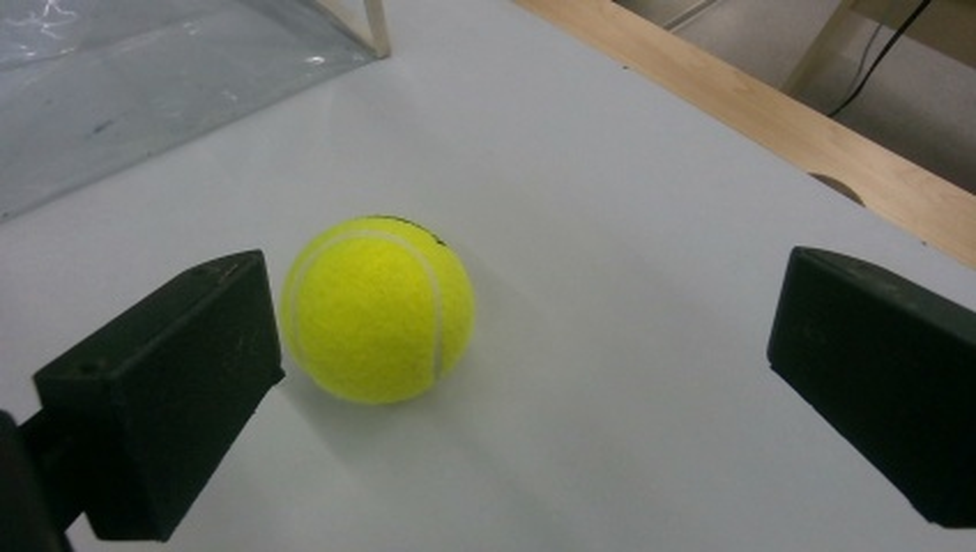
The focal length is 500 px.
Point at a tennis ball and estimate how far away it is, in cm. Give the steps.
Position in the image: (378, 295)
Edge pixels: (377, 217), (377, 403)
Span in pixels = 403 - 217 = 186 px
Physical span ~ 6.2 cm
Depth = focal length * physical span / span in pixels = 500 * 6.2 / 186 = 16.7 cm
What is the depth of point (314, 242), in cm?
16.8
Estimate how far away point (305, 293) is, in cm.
15.7
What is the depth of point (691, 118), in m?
0.31
